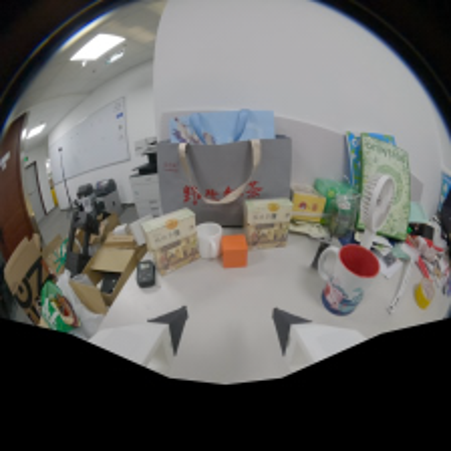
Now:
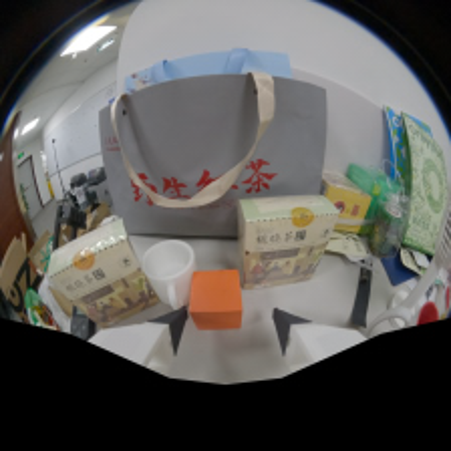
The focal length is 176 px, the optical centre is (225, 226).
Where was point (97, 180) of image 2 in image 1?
[105, 191]
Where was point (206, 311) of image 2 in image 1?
[230, 249]
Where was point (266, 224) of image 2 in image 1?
[257, 209]
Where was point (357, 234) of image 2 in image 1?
[320, 223]
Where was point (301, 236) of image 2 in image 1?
[274, 216]
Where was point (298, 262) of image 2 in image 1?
[275, 232]
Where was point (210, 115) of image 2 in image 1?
[231, 160]
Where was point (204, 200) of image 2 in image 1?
[227, 200]
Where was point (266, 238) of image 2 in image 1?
[257, 216]
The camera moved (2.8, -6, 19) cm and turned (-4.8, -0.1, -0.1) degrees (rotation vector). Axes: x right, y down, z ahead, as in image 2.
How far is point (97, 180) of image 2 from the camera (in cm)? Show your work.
Same point in image 1: (105, 191)
Lens distortion: too large to triangulate
Depth ≈ 222.6 cm
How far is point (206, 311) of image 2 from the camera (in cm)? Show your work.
Same point in image 1: (230, 249)
Lens distortion: too large to triangulate
Depth ≈ 14.3 cm
